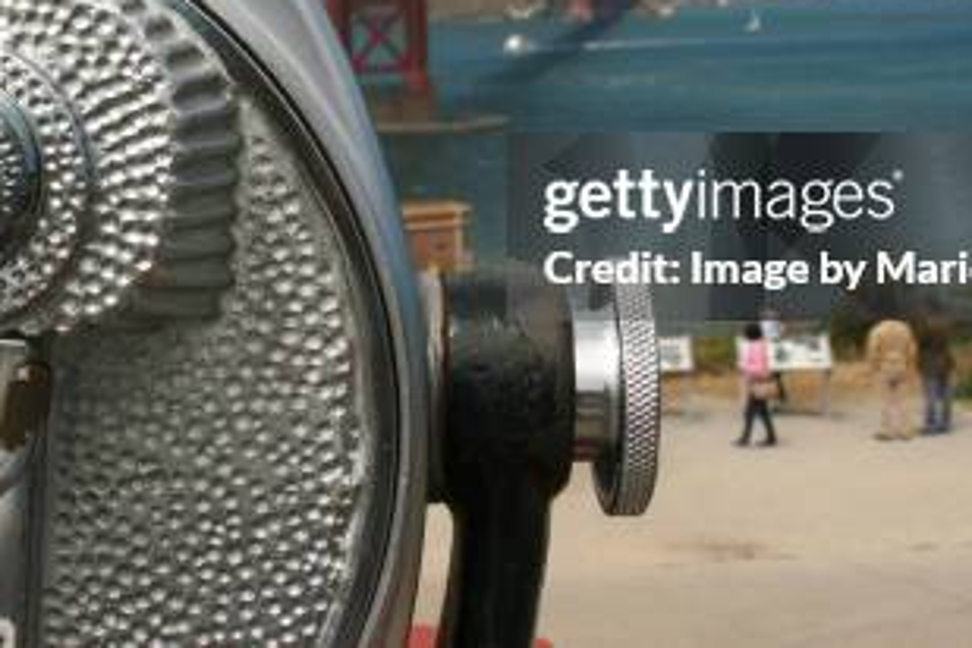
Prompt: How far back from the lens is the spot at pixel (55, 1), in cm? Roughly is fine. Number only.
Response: 72

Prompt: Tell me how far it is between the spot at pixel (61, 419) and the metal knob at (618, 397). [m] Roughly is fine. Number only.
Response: 0.16

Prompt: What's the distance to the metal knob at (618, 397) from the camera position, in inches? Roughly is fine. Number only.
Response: 31

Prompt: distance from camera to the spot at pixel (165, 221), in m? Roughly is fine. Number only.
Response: 0.71

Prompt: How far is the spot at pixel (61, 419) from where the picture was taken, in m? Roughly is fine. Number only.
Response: 0.73

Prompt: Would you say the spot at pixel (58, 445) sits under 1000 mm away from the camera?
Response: Yes.

